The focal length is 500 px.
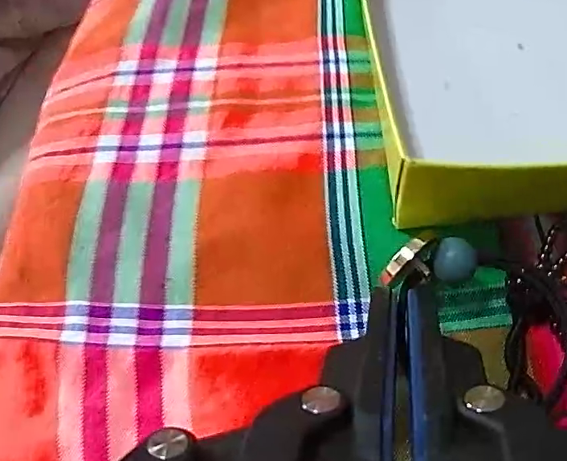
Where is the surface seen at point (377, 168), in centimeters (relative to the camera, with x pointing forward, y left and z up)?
(15.9, -3.1, 2.0)

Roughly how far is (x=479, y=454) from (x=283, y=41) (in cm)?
16.9

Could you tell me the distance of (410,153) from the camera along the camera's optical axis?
15.9cm

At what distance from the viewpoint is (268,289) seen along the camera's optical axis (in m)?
0.144

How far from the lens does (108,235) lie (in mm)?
156

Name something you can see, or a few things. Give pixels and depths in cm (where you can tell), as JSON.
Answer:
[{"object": "blue-green bead", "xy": [454, 260], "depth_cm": 13.1}, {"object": "metal ring", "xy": [401, 262]}]

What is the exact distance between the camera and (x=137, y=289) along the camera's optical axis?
0.483 ft

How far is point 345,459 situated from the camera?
0.072 m

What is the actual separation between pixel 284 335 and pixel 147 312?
4.2 cm

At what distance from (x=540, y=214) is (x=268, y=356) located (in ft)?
0.315

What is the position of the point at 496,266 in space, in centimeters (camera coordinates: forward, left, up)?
(13.7, -6.3, -1.2)

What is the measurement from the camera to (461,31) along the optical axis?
184mm

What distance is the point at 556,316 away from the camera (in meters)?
0.118

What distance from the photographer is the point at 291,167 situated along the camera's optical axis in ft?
0.533

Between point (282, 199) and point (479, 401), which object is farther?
point (282, 199)

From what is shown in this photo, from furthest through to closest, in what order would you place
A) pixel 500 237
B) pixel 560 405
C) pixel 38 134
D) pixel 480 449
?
pixel 38 134 > pixel 500 237 > pixel 560 405 > pixel 480 449

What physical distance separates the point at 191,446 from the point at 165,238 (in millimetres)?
88

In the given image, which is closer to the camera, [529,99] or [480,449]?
[480,449]
